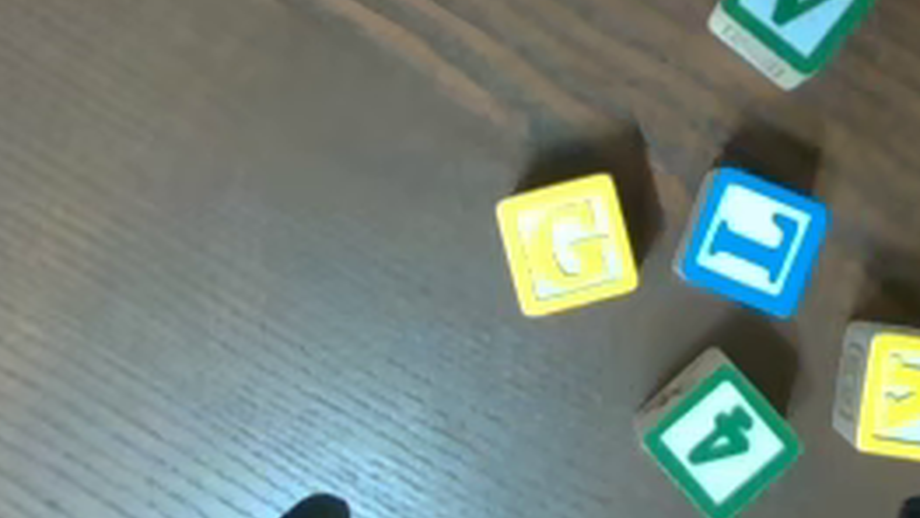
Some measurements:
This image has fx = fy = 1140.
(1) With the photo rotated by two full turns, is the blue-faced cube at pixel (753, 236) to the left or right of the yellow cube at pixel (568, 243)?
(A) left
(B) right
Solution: (B)
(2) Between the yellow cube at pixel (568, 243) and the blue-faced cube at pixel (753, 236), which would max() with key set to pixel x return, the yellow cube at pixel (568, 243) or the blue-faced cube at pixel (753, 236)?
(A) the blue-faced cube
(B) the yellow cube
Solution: (A)
